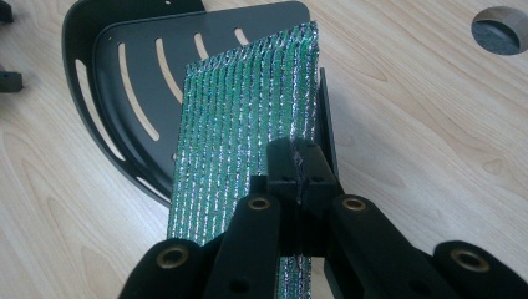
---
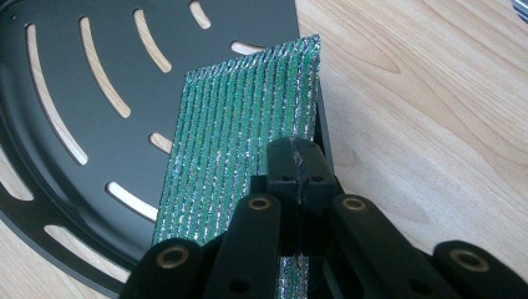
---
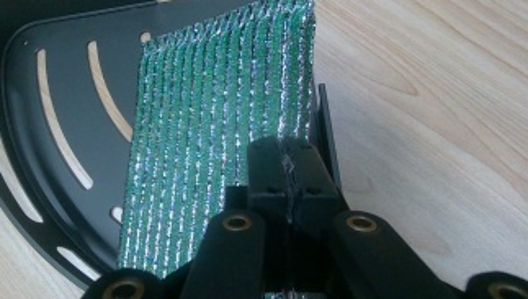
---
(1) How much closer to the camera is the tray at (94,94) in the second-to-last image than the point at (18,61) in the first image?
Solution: 107 mm
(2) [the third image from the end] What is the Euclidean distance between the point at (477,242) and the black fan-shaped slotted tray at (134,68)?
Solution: 327 mm
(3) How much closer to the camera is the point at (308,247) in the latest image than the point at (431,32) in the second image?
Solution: 96 mm
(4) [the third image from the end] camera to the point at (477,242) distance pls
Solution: 195 mm
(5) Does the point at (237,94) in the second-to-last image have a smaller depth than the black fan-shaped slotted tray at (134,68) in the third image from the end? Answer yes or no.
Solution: Yes
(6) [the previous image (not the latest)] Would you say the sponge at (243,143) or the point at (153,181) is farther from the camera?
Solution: The point at (153,181)
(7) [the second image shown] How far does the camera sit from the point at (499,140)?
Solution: 159 mm
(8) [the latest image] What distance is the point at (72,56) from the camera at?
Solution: 246 mm
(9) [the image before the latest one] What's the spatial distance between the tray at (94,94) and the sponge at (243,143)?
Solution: 125 mm
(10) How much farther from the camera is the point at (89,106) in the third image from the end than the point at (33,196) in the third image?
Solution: 52 mm
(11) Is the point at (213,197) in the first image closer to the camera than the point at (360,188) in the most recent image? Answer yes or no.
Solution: Yes
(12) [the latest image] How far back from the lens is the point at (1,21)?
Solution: 242 mm
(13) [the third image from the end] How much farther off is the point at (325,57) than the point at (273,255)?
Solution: 191 mm
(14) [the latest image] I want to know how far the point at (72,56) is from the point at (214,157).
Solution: 182 mm
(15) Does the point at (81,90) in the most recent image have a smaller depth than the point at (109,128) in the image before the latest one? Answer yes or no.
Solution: No
